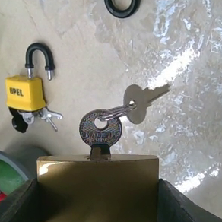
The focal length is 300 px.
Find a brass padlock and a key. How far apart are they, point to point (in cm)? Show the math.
Brass padlock: pixel (96, 204), depth ≈ 13.4 cm
Key: pixel (99, 130), depth ≈ 14.6 cm
Difference across the image ≈ 3.4 cm
Depth difference = 14.6 - 13.4 = 1.2 cm
Straight-line distance = √(difference across the image² + depth difference²) = √(3.4² + 1.2²) = 3.6 cm
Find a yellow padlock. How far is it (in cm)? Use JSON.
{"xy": [27, 90], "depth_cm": 34.2}
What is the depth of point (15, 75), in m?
0.38
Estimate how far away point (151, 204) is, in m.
0.14
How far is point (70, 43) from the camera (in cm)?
30.7
